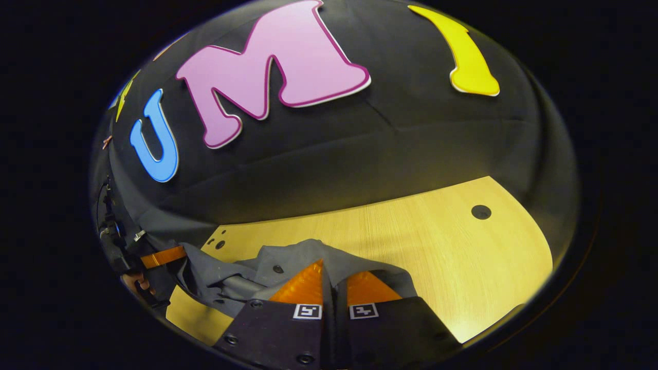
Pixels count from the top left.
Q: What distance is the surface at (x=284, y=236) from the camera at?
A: 0.450 m
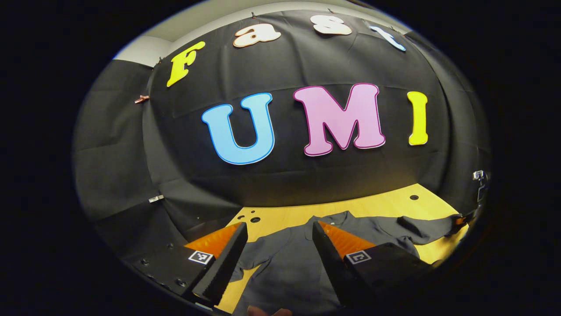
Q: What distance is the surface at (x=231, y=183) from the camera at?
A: 0.693 m
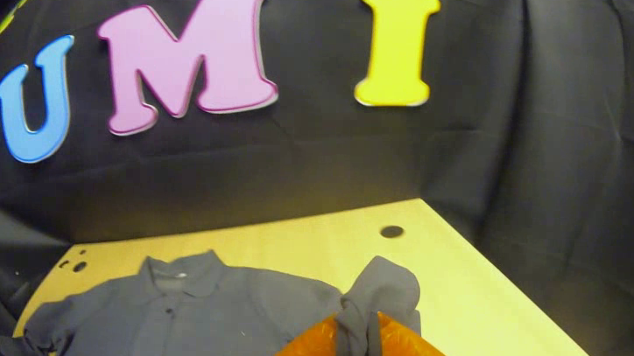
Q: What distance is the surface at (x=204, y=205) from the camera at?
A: 0.619 m
